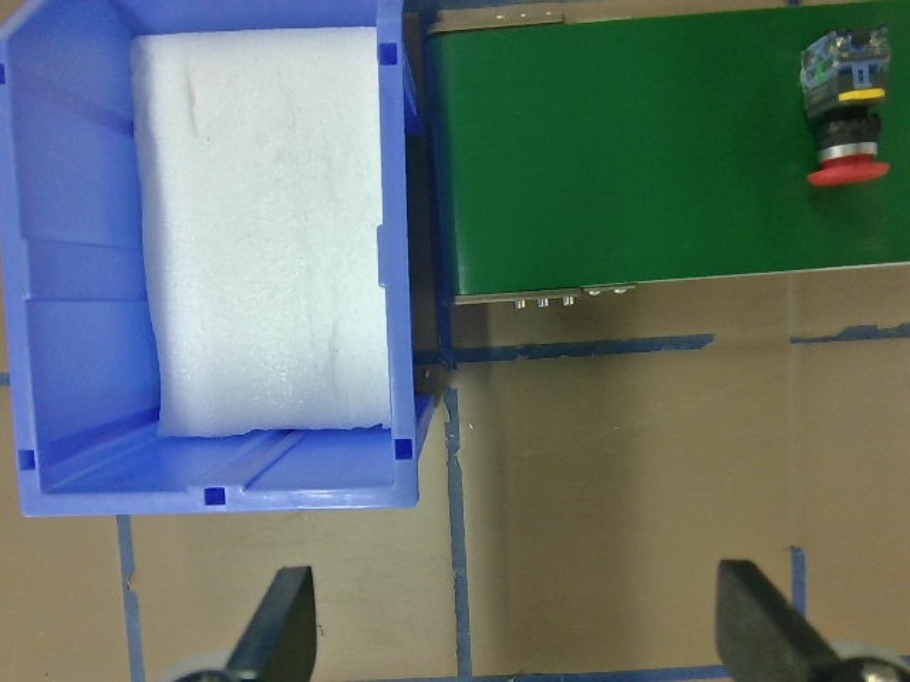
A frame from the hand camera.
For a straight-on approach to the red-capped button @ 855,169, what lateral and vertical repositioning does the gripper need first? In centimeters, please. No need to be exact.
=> Right: 21 centimetres, up: 13 centimetres.
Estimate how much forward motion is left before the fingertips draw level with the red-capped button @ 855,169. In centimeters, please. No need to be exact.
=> 22 centimetres.
